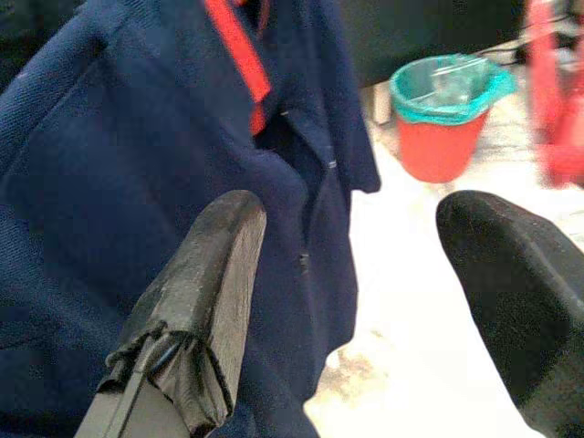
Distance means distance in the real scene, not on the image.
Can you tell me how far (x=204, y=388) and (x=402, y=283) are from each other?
807 mm

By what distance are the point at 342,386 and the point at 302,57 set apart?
0.631 meters

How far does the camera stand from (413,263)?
83.9 centimetres

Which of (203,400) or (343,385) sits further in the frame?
(343,385)

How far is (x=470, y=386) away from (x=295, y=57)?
26.57 inches

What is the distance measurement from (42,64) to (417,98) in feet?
3.128

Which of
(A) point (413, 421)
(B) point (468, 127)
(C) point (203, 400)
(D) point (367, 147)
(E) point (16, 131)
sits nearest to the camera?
(C) point (203, 400)

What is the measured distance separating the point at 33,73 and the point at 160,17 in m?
0.043

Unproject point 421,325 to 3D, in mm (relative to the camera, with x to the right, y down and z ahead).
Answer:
(265, 228, 752)

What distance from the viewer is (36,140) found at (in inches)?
3.90

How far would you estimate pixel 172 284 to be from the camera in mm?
63

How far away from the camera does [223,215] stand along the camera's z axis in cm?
7.9

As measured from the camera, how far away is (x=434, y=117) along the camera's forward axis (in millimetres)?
820

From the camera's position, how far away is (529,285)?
0.065 metres

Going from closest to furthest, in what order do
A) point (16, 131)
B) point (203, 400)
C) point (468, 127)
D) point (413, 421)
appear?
point (203, 400)
point (16, 131)
point (413, 421)
point (468, 127)

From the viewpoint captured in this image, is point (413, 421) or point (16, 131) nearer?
point (16, 131)

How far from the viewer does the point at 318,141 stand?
28.7cm

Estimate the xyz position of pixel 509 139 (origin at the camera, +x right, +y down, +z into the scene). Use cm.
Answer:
(61.0, -21.0, 102.6)

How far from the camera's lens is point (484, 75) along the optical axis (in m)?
0.839

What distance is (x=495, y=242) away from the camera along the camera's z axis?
0.246 feet

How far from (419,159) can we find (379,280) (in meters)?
0.332

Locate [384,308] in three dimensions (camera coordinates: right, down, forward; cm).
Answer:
(19.8, 20.3, 78.6)
